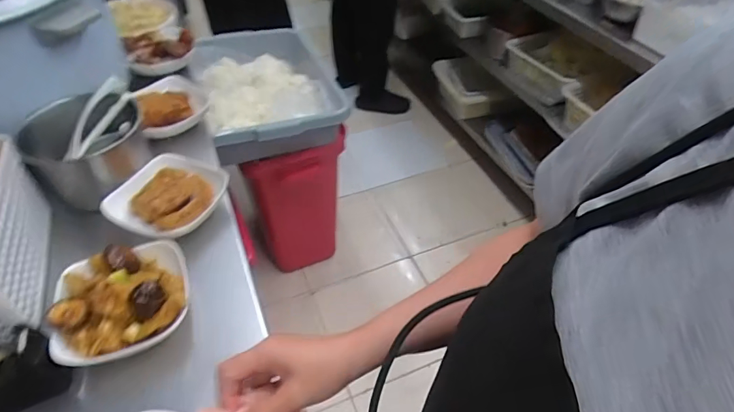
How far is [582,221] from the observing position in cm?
21.6

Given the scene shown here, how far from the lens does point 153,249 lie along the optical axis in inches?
23.09

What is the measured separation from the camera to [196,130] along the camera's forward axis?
848 mm

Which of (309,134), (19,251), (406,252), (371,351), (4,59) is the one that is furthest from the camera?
(406,252)

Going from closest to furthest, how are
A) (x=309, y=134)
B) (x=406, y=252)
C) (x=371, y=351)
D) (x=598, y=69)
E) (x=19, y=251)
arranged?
(x=371, y=351)
(x=19, y=251)
(x=309, y=134)
(x=598, y=69)
(x=406, y=252)

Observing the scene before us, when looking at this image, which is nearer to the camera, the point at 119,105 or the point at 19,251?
the point at 19,251

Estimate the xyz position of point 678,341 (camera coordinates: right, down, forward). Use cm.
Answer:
(11.1, 4.8, 15.8)

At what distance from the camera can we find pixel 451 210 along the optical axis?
6.068ft

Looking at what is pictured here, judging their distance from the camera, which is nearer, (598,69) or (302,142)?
(302,142)

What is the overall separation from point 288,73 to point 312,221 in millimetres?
474

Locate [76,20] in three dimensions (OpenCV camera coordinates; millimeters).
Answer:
(-438, -280, 665)

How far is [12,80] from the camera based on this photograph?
702 mm

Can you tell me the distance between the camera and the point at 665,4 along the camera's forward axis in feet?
4.079

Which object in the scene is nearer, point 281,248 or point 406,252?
point 281,248

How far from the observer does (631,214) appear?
0.197m

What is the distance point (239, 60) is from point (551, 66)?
113.8cm

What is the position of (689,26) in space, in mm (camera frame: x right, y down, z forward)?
(908, -507, 1242)

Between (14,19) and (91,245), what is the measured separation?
35.4cm

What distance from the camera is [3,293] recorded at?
494 millimetres

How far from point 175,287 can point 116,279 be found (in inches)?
2.72

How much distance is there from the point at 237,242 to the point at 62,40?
0.408m

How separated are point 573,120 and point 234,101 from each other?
1098 millimetres
